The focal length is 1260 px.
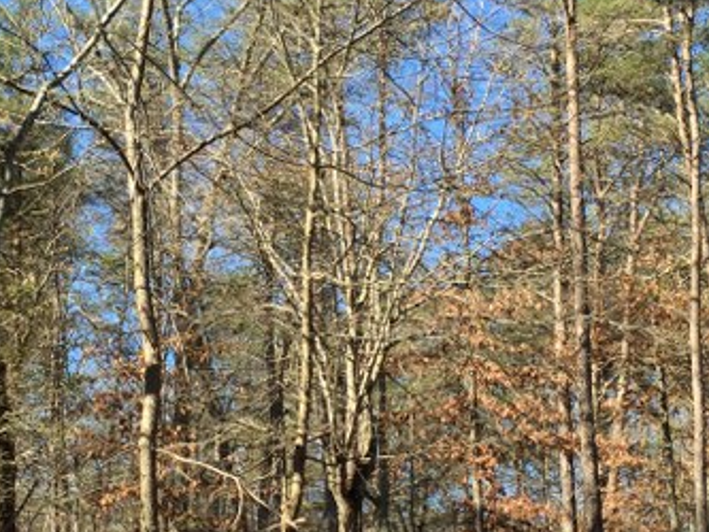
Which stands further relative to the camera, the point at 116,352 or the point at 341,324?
the point at 116,352

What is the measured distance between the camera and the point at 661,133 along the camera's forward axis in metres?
21.7

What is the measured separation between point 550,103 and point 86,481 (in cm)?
713

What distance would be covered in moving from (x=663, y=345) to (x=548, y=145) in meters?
11.9

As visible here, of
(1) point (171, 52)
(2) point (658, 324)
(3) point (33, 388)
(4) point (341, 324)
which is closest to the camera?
(3) point (33, 388)

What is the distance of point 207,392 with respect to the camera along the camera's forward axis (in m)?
19.5

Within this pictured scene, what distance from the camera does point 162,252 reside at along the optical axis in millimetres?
14533

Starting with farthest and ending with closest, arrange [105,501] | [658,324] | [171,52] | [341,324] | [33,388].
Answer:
[658,324]
[105,501]
[341,324]
[171,52]
[33,388]

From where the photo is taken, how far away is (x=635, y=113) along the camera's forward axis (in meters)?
21.9

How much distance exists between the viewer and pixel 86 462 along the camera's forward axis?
1188 cm

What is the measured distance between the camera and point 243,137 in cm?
1098

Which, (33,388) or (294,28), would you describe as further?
(294,28)

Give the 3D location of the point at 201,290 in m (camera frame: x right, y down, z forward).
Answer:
(-1.78, 0.29, 14.58)

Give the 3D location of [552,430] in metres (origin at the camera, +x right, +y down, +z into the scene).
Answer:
(3.81, 3.21, 24.58)

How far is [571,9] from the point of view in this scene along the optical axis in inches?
747

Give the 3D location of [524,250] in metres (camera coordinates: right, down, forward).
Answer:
(1.81, -0.16, 13.78)

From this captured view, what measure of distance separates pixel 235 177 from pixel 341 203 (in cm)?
107

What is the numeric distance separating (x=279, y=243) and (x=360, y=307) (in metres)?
1.23

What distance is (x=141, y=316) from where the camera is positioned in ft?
30.4

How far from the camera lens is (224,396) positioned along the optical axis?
19.9 metres

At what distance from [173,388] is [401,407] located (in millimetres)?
3985

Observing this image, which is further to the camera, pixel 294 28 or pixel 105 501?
pixel 105 501

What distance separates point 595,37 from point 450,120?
9.62m
